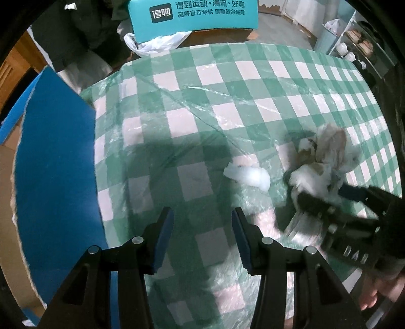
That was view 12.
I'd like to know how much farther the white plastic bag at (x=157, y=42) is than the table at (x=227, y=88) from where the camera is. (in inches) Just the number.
3.7
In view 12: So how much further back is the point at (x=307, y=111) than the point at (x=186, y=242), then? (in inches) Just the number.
1.8
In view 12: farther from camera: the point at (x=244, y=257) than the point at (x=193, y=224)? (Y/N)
N
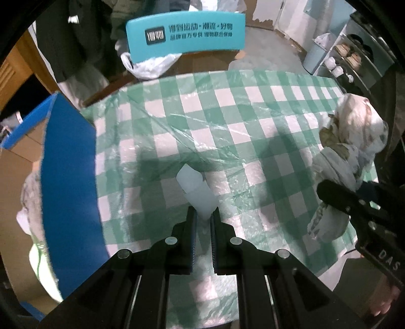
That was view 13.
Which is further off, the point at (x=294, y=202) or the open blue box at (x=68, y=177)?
point at (x=294, y=202)
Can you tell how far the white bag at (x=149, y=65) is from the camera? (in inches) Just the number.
13.2
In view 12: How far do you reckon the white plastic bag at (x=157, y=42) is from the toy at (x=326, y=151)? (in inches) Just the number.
16.0
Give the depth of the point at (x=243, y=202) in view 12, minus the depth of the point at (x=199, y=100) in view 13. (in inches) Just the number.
-3.2
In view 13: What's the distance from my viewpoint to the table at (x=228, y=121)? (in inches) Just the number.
9.3
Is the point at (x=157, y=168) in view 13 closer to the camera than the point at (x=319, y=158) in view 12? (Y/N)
N
